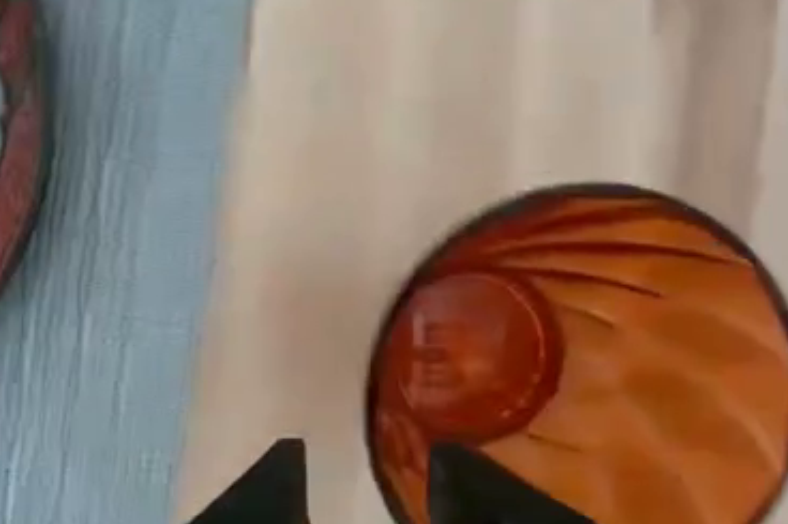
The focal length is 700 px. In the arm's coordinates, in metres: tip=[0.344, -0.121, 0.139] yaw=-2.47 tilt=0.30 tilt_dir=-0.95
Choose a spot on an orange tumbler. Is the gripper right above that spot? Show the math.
Orange tumbler: pixel (587, 373)
Going straight down, the gripper lands at: (332, 385)
Error right in the picture ≈ 0.090 m
Error up in the picture ≈ 0.005 m
Picture right, in the arm's axes = (cos(yaw), sin(yaw)) = (cos(-2.47), sin(-2.47)) = (-0.783, -0.622)
Picture up, in the arm's axes = (-sin(yaw), cos(yaw)) = (0.622, -0.783)
Move = error right · picture right + error up · picture up = 0.090 · (-0.783, -0.622) + 0.005 · (0.622, -0.783) = (-0.067, -0.060) m
Goal = tip + move = (0.344, -0.121) + (-0.067, -0.060) = (0.277, -0.181) m
Length of the move = √((-0.067)² + (-0.060)²) = 0.090 m
Lined up (within 0.02 m)? 0.090 ≥ 0.02, so no
